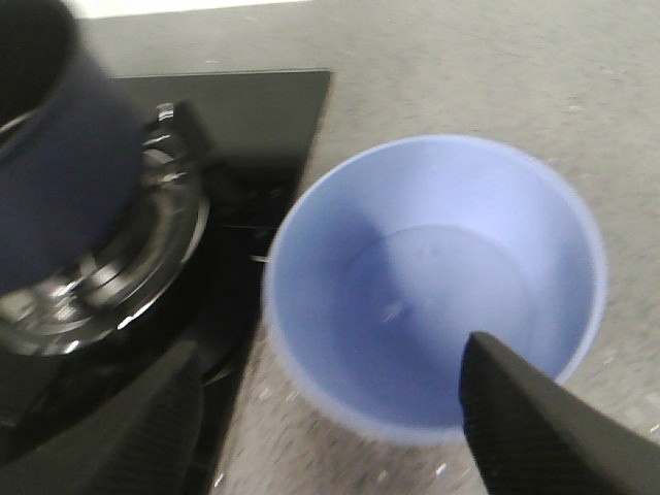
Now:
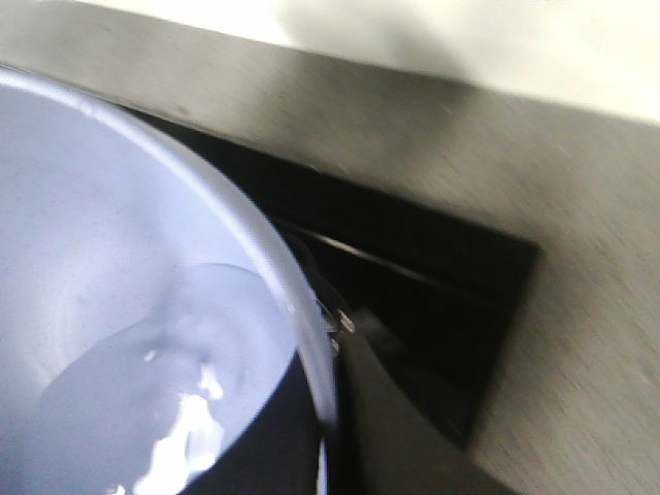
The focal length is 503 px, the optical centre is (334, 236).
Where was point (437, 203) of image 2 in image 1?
[247, 72]
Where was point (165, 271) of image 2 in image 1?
out of view
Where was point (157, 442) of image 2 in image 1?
out of view
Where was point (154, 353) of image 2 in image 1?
out of view
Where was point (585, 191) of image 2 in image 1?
[353, 36]
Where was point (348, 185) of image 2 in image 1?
[171, 80]
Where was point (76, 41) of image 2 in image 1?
out of view
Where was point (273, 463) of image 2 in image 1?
on the gripper
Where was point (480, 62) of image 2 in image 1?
out of view
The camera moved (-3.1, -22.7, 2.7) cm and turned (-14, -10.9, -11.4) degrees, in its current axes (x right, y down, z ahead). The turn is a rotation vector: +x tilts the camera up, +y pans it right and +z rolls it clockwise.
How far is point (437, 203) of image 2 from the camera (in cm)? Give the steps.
Same point in image 1: (247, 72)
Lens distortion: small
With the camera's turn undone = (247, 72) rotated by (14, 10.9, 11.4) degrees = (390, -83)
Parallax in y = -83 - 203 = -286 px
Pixels from centre = -83 - 236 = -319 px
Depth = (focal length * move down - pixels from centre * move ahead) / parallax = (503 * (-22.7) - (-319) * 2.7) / (-286) = (-11418.1 - (-861.3)) / (-286) = -10556.8 / (-286) = 36.9 cm
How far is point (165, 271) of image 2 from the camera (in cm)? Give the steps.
Same point in image 1: out of view, so can't triangulate
Depth ~ 14.8 cm
